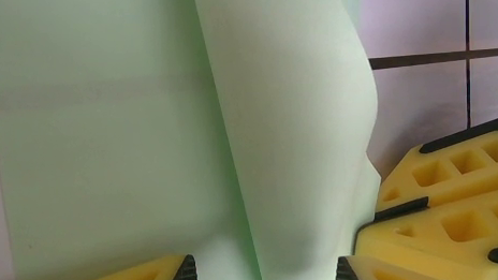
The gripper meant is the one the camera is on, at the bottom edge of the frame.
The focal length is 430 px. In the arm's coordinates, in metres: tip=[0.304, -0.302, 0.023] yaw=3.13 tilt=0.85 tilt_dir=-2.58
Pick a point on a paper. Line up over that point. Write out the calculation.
Paper: pixel (119, 177)
Going straight down, the gripper lands at: (222, 256)
Offset right in the image ≈ -0.025 m
Offset up in the image ≈ 0.024 m
Image right, in the arm's axes = (cos(yaw), sin(yaw)) = (cos(3.13), sin(3.13)) = (-1.000, 0.012)
Image up, in the arm's axes = (-sin(yaw), cos(yaw)) = (-0.012, -1.000)
Move = offset right · image right + offset up · image up = -0.025 · (-1.000, 0.012) + 0.024 · (-0.012, -1.000) = (0.025, -0.024) m
New position = tip + move = (0.304, -0.302) + (0.025, -0.024) = (0.329, -0.326) m
Length of the move = √(0.025² + (-0.024)²) = 0.035 m
Lined up to begin with (within 0.02 m)? 0.035 ≥ 0.02, so no
